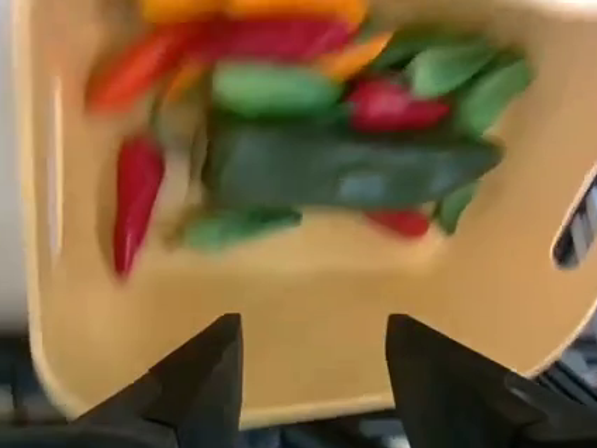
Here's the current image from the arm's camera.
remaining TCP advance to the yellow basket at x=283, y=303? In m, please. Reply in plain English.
Estimated 0.088 m.

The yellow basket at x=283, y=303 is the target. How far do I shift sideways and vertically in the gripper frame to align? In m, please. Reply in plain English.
Move the gripper 0.006 m left and 0.033 m down.

